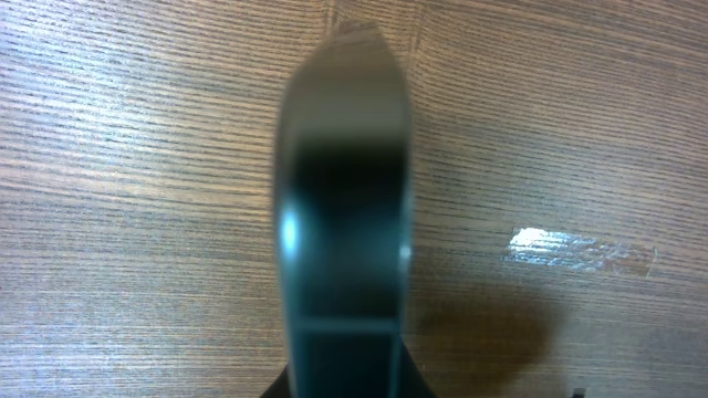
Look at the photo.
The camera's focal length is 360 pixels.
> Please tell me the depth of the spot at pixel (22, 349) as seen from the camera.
Its depth is about 14.5 centimetres.
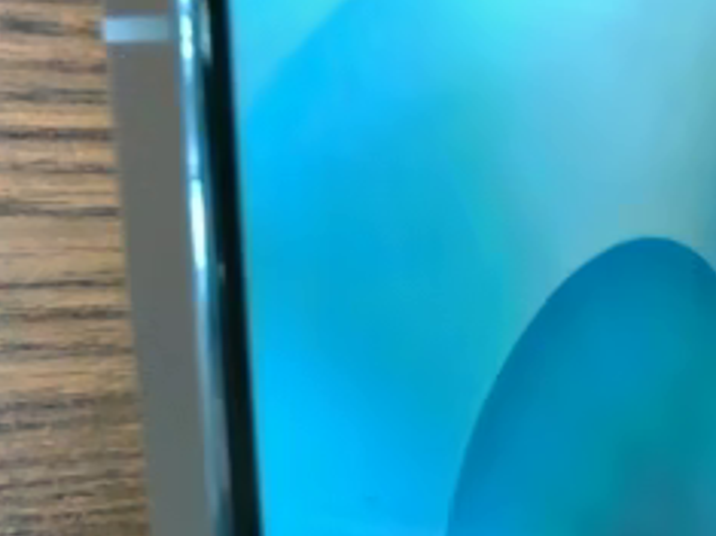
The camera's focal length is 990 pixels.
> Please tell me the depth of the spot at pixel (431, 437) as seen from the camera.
Its depth is about 6.5 centimetres.
